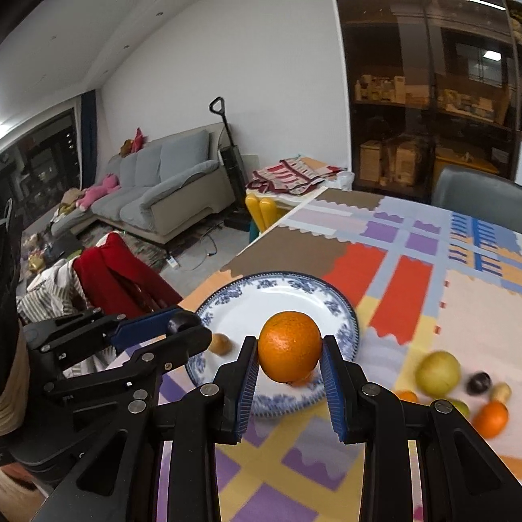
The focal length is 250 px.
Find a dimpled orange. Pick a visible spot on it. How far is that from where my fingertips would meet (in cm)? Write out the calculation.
Where the fingertips would meet: at (291, 345), depth ≈ 12.9 cm
Dimpled orange: at (290, 351), depth ≈ 9.9 cm
Ahead = object depth − fingertip depth = 9.9 − 12.9 = -3.0 cm
Right of the fingertips ≈ -0.1 cm
Down from the fingertips ≈ -0.6 cm
Total distance = √(ahead² + right² + down²) = √((-3.0)² + (-0.1)² + (-0.6)²) = 3.1 cm
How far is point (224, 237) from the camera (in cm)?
197.2
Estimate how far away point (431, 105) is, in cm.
77.3
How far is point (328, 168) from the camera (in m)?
1.42
